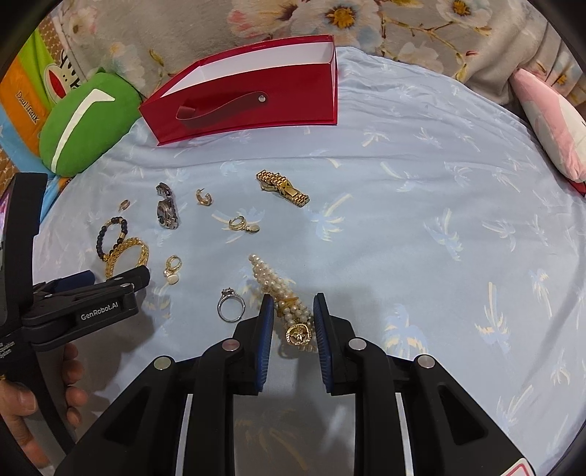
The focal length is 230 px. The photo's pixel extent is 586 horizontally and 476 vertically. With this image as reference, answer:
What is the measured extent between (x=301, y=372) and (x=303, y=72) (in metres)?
0.30

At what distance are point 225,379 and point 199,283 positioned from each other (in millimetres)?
121

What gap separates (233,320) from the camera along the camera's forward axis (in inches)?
5.74

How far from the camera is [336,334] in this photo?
82 mm

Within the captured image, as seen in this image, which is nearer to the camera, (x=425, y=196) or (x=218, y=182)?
(x=425, y=196)

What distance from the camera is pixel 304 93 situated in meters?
0.25

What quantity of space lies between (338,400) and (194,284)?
0.437ft

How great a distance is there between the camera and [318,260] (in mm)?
166

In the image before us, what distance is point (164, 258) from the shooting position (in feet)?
0.60

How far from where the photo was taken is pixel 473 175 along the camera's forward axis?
0.672ft

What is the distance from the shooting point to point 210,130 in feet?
1.02

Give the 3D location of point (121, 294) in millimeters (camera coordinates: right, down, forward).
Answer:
(-108, 30, 109)

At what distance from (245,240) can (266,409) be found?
0.13 meters

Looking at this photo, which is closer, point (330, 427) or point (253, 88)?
point (330, 427)

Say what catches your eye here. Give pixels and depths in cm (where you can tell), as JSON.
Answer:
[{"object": "pearl bracelet", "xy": [278, 285]}, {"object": "floral blanket", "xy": [366, 22]}, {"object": "pink pillow", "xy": [549, 121]}, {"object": "red box", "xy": [248, 102], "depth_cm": 26.1}, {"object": "silver ring", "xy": [231, 305]}]

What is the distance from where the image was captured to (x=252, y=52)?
1.107 feet

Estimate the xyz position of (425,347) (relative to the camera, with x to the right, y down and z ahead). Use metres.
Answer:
(0.085, 0.065, 0.119)

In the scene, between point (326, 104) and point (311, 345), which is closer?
point (311, 345)
